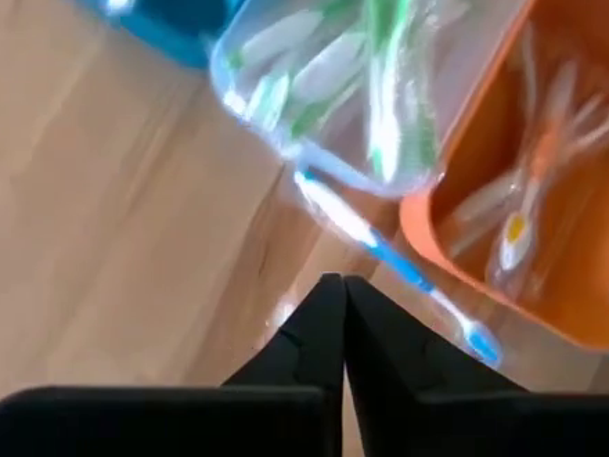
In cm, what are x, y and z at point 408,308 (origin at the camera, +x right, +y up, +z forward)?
(7.0, -5.3, 30.0)

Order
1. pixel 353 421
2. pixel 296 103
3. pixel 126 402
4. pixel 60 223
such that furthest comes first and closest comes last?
pixel 353 421 > pixel 60 223 > pixel 296 103 > pixel 126 402

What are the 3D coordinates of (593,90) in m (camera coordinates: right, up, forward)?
(0.204, 0.097, 0.314)

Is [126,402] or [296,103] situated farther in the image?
[296,103]

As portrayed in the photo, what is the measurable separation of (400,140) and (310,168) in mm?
76

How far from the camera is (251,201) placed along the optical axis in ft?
0.930

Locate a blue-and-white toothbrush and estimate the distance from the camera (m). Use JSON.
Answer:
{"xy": [395, 263], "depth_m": 0.294}

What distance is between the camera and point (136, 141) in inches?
10.74

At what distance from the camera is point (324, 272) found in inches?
11.45

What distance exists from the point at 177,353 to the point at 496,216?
0.208 metres

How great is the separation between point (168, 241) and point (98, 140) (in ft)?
0.243

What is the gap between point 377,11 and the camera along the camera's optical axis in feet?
0.775

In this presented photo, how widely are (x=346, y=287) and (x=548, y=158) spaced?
0.229 m

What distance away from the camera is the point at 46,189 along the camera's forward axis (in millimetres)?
264

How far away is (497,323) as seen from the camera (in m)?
0.309

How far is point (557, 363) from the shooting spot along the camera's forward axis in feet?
1.038

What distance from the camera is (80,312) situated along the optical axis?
266mm

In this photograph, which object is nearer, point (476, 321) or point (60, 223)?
point (60, 223)
